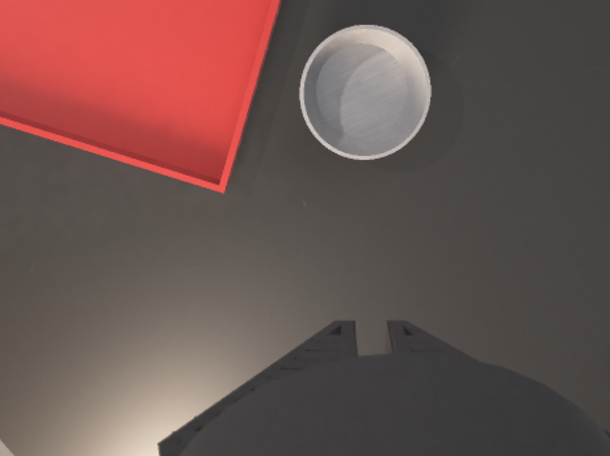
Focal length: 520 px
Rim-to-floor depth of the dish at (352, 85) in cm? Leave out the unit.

2.0

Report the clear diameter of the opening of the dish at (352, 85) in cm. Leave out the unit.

5.7

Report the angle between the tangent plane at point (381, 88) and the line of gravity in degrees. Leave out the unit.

90

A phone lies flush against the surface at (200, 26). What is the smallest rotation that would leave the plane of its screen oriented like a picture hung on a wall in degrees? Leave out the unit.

90

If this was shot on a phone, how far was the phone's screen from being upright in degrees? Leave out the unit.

71

